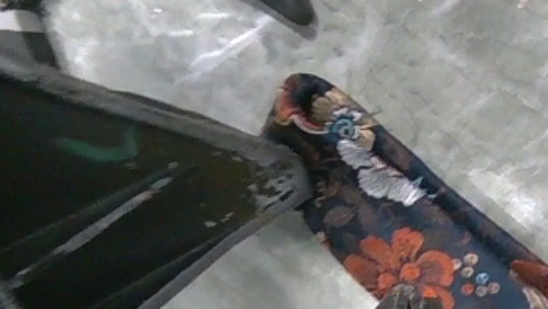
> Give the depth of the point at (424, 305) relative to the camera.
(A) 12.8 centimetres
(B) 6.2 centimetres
(A) 12.8 centimetres
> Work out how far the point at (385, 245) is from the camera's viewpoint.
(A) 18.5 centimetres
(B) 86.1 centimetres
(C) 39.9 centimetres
(A) 18.5 centimetres
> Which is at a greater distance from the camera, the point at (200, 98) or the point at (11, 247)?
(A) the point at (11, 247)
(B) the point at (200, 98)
(B) the point at (200, 98)
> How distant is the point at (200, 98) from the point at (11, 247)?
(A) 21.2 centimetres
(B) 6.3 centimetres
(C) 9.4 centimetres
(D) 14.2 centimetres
(C) 9.4 centimetres
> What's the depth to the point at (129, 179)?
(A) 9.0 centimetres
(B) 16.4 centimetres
(B) 16.4 centimetres
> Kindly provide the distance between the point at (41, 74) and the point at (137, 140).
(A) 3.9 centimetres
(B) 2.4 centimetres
(B) 2.4 centimetres
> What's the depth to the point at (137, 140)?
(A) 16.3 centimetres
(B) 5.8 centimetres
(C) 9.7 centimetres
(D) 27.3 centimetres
(A) 16.3 centimetres
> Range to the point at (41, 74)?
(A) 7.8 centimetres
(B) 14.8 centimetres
(B) 14.8 centimetres
